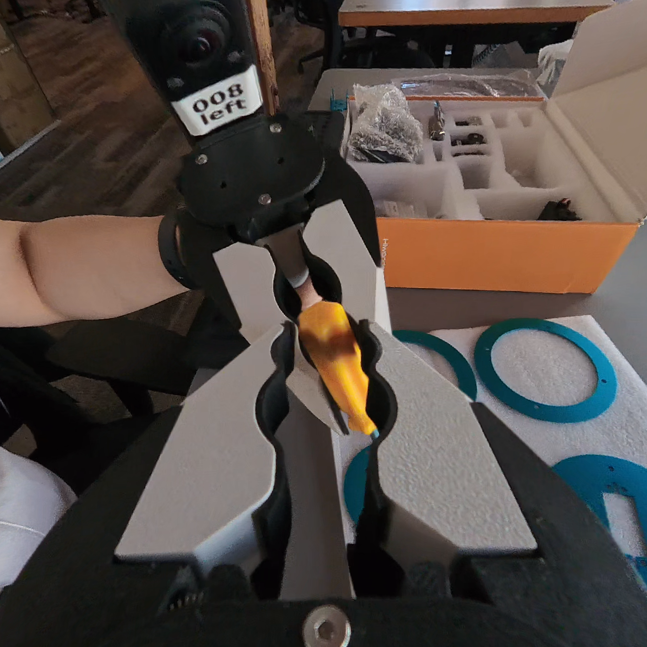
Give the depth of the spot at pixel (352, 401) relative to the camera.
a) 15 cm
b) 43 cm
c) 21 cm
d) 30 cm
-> a
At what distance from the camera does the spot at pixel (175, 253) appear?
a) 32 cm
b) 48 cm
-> a
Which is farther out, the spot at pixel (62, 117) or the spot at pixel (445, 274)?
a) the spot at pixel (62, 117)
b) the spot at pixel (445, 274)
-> a
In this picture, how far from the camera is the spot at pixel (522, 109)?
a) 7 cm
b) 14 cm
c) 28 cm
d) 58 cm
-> d
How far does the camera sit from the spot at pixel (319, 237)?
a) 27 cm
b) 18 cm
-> b
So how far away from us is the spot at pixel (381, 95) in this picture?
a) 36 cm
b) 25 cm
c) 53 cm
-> c
